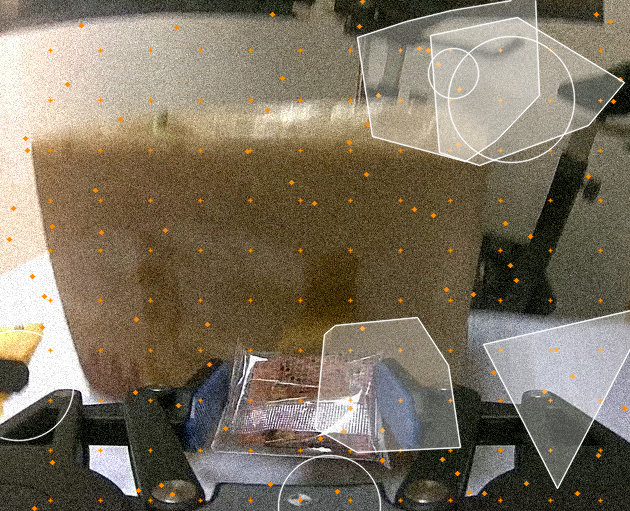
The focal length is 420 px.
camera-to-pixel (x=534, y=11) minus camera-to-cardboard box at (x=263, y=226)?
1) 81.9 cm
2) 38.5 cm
1)
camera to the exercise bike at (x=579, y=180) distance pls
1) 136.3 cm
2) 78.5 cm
2)
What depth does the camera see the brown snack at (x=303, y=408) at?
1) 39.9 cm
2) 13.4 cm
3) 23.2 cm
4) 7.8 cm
2)
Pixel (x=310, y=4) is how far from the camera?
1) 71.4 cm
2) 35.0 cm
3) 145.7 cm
3)
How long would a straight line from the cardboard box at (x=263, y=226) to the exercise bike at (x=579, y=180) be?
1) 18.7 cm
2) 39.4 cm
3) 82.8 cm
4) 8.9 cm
3)
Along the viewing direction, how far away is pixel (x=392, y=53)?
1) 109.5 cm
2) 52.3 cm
1)
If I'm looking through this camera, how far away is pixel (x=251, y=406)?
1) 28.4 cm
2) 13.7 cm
2)
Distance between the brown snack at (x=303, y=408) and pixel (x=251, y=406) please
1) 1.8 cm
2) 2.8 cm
1)
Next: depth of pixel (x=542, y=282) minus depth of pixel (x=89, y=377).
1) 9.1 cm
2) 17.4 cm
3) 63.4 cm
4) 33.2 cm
3)
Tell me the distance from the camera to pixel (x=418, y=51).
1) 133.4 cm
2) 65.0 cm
1)
